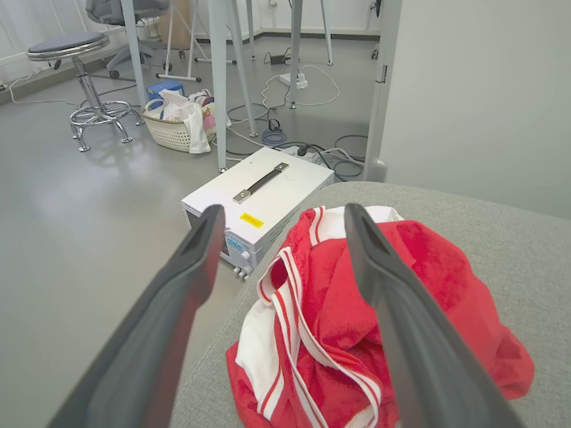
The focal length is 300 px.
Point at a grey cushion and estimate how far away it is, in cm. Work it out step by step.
Location: (77, 39)
Endpoints: (28, 50), (103, 33)
Size in the image = sqrt((103 - 28)^2 + (50 - 33)^2) = 77 px
Real size: about 29.7 cm
Depth = focal length * real size / size in the image = 300 * 29.7 / 77 = 115.7 cm
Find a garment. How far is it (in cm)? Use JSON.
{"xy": [309, 327], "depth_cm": 21.3}
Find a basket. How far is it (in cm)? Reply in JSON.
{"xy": [168, 131], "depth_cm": 126.0}
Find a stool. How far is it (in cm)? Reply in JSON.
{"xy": [102, 112], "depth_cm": 143.1}
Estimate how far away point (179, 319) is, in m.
0.069
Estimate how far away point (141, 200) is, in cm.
107.9
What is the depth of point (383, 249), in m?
0.084
